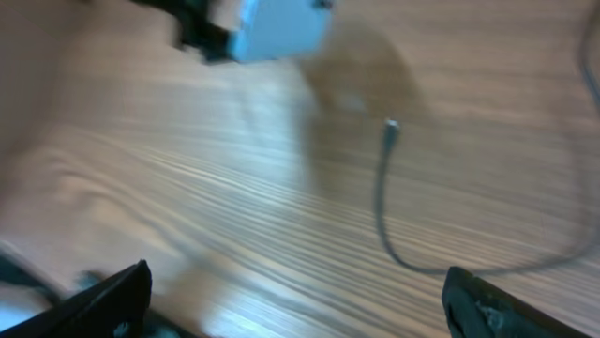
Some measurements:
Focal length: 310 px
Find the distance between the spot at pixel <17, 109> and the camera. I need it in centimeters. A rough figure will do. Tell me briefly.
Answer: Estimated at 71 cm.
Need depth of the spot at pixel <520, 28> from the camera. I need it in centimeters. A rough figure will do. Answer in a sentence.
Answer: Its depth is about 33 cm.
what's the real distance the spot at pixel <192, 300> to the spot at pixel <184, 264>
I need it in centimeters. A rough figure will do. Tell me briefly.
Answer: Straight line: 5 cm.
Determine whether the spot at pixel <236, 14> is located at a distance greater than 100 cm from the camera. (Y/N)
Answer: N.
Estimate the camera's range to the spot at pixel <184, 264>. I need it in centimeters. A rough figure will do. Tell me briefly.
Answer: Close to 45 cm.
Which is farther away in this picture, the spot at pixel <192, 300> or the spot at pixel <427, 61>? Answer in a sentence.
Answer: That would be the spot at pixel <192, 300>.
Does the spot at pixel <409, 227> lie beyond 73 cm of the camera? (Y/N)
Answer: N.
